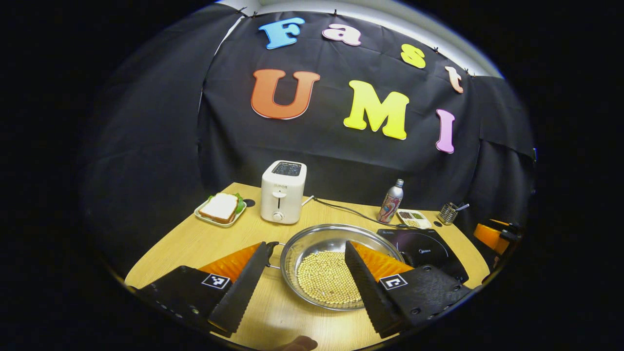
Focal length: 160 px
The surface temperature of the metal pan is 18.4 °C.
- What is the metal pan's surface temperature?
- 18.4 °C
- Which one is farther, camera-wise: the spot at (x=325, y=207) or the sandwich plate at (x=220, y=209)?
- The spot at (x=325, y=207)
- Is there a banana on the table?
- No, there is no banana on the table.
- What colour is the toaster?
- The toaster is white.
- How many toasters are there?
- There is one toaster.
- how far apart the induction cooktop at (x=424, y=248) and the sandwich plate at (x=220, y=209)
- 60.4cm
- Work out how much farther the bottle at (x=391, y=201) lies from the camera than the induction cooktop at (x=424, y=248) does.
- 16.2cm
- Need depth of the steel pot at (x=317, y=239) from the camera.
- 34.9cm
